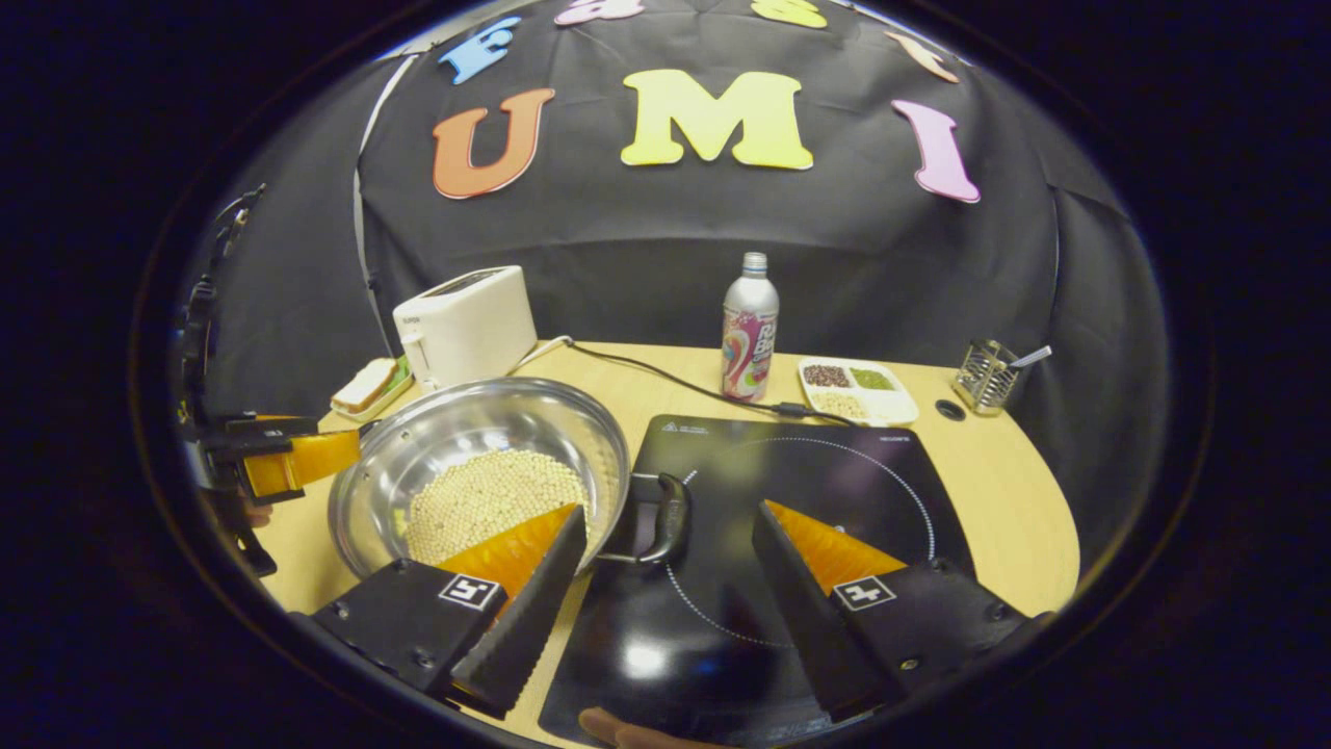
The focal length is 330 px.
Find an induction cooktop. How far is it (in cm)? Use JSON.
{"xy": [791, 490], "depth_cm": 23.8}
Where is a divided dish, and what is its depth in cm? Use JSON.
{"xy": [856, 389], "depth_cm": 41.0}
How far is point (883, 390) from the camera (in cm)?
40.2
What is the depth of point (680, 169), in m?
0.506
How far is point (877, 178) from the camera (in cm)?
42.1
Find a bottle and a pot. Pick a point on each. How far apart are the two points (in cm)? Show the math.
Bottle: pixel (749, 328), depth ≈ 36.8 cm
Pot: pixel (477, 472), depth ≈ 29.3 cm
Offset in the image plane ≈ 33.8 cm
Depth offset = 36.8 - 29.3 = 7.5 cm
Distance = √(offset in the image plane² + depth offset²) = √(33.8² + 7.5²) = 34.6 cm
